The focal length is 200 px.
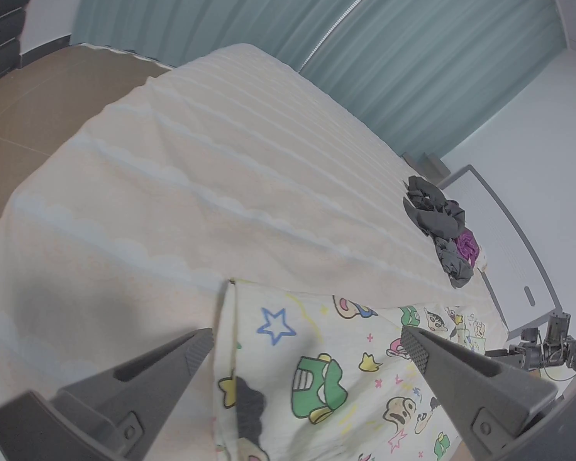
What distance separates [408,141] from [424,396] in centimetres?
200.5

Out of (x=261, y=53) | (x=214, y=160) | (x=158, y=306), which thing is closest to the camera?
(x=158, y=306)

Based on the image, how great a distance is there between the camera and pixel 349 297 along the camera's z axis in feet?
0.654

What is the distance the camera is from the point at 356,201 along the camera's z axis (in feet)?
1.141

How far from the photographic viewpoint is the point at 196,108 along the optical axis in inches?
9.45

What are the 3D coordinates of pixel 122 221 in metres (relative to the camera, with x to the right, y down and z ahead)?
(-0.116, -0.006, 0.118)

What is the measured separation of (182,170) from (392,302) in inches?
11.32

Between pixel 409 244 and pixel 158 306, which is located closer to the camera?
pixel 158 306

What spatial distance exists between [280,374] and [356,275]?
0.156m

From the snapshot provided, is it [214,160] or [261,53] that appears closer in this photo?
[214,160]

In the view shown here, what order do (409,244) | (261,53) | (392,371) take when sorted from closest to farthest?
1. (392,371)
2. (409,244)
3. (261,53)

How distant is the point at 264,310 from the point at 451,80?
6.579 ft

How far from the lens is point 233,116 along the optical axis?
0.276 meters

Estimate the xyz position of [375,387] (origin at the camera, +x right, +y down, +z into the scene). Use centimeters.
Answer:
(6.0, 11.3, 11.2)

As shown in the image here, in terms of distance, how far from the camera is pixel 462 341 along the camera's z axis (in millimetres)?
263

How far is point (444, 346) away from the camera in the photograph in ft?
0.180

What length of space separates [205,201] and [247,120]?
0.193 meters

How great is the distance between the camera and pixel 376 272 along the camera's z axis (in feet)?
0.837

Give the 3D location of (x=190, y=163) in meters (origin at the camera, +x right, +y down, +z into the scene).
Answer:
(-0.097, -0.066, 0.183)

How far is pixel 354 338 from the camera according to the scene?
0.453 feet

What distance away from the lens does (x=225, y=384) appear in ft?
0.315

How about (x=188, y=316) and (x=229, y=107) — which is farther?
(x=229, y=107)

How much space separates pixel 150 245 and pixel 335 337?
0.475ft
